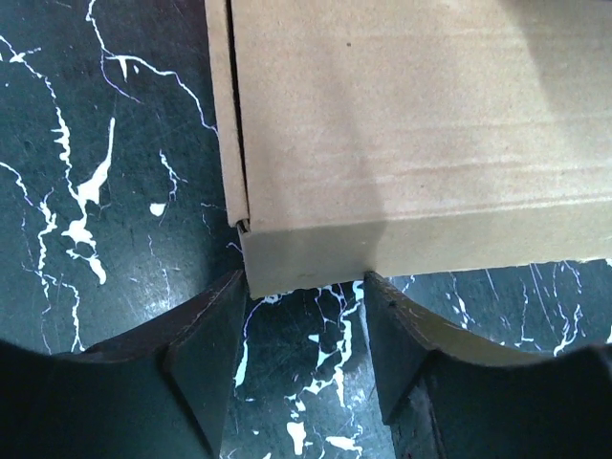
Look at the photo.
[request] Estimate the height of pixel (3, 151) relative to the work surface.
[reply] It's 0 inches up.
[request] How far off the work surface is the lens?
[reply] It's 6 inches up.
